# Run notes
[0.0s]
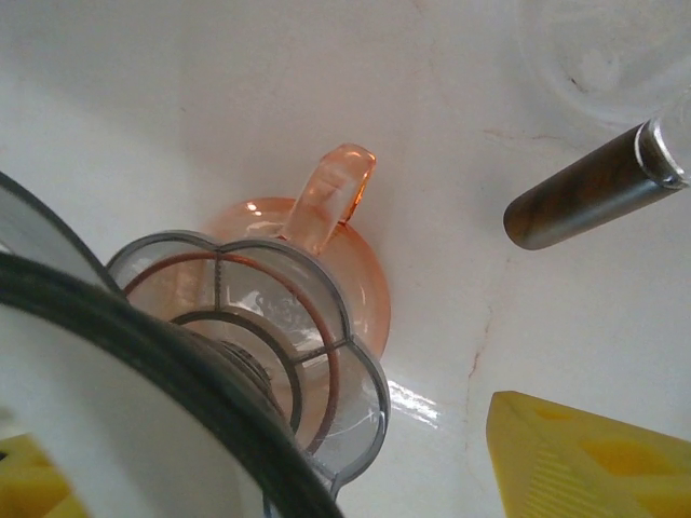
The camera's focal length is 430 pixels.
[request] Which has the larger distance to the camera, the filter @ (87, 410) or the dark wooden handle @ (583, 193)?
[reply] dark wooden handle
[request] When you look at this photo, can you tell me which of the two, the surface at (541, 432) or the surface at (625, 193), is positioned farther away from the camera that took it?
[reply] surface at (625, 193)
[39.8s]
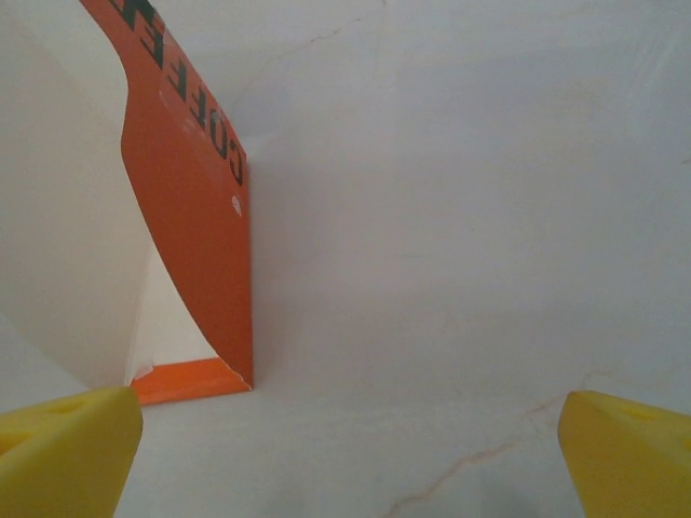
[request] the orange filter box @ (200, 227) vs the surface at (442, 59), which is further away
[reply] surface at (442, 59)
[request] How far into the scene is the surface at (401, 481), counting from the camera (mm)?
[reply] 144
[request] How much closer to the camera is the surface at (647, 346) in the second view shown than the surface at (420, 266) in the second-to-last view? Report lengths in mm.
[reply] 44
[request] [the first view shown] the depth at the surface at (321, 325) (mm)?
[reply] 121
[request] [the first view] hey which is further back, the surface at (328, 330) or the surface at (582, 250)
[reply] surface at (582, 250)
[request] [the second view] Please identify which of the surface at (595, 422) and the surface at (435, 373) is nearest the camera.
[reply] surface at (595, 422)
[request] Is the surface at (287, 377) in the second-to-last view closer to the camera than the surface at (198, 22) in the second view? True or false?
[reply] True.
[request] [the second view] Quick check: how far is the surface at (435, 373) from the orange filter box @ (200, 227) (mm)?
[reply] 103
